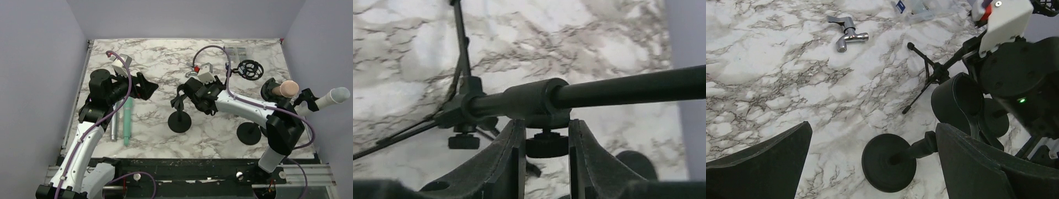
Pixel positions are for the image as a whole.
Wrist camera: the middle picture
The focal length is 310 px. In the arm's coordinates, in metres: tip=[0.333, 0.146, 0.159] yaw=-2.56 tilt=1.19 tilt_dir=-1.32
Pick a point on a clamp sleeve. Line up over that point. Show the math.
Clamp sleeve: pixel (535, 99)
Going straight down, the gripper lands at: (548, 128)
Gap right in the image ≈ -0.011 m
Gap up in the image ≈ 0.012 m
Image right, in the arm's axes = (cos(yaw), sin(yaw)) = (cos(-2.56), sin(-2.56)) = (-0.836, -0.549)
Image up, in the arm's axes = (-sin(yaw), cos(yaw)) = (0.549, -0.836)
Move = gap right × image right + gap up × image up = -0.011 × (-0.836, -0.549) + 0.012 × (0.549, -0.836) = (0.016, -0.004) m
Target = tip + move = (0.333, 0.146) + (0.016, -0.004) = (0.349, 0.142) m
Length of the move = √(0.016² + (-0.004)²) = 0.016 m
Lined up to begin with (within 0.02 m)? 0.016 < 0.02, so yes
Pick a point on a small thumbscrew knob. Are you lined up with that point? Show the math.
Small thumbscrew knob: pixel (546, 145)
Going straight down, the gripper lands at: (548, 128)
Gap right in the image ≈ -0.006 m
Gap up in the image ≈ -0.008 m
Image right, in the arm's axes = (cos(yaw), sin(yaw)) = (cos(-2.56), sin(-2.56)) = (-0.836, -0.549)
Image up, in the arm's axes = (-sin(yaw), cos(yaw)) = (0.549, -0.836)
Move = gap right × image right + gap up × image up = -0.006 × (-0.836, -0.549) + (-0.008) × (0.549, -0.836) = (0.001, 0.010) m
Target = tip + move = (0.333, 0.146) + (0.001, 0.010) = (0.334, 0.156) m
Length of the move = √(0.001² + 0.010²) = 0.010 m
Lined up (within 0.02 m)? 0.010 < 0.02, so yes
